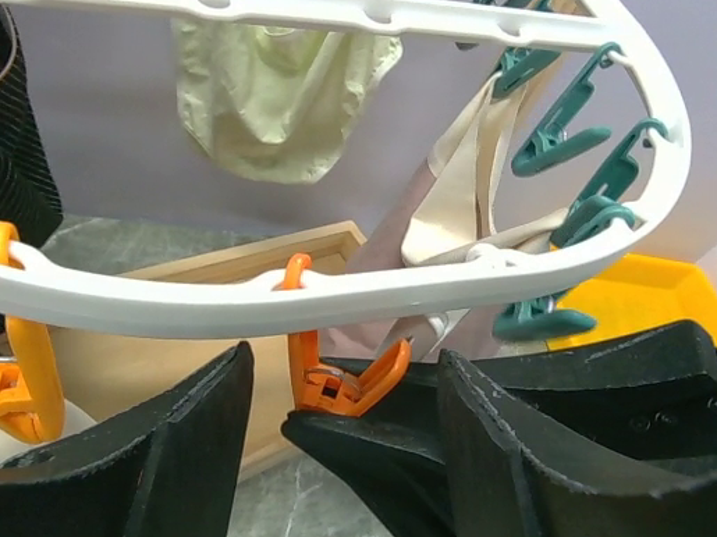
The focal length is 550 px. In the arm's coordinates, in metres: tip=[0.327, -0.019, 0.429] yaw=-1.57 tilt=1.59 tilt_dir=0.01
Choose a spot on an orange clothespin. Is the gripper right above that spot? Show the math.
Orange clothespin: at (329, 388)
Going straight down, the gripper lands at: (343, 358)
Error right in the picture: about 0.001 m
Error up in the picture: about 0.003 m
Picture right, in the arm's axes = (cos(yaw), sin(yaw)) = (cos(-1.57), sin(-1.57)) = (0.001, -1.000)
Picture up, in the arm's axes = (-sin(yaw), cos(yaw)) = (1.000, 0.001)
Move = error right * picture right + error up * picture up = 0.001 * (0.001, -1.000) + 0.003 * (1.000, 0.001) = (0.003, -0.001) m
Goal = tip + move = (0.327, -0.019) + (0.003, -0.001) = (0.330, -0.020) m
Distance to move = sqrt(0.003^2 + (-0.001)^2) = 0.003 m
Lined up (within 0.02 m)? 0.003 < 0.02, so yes
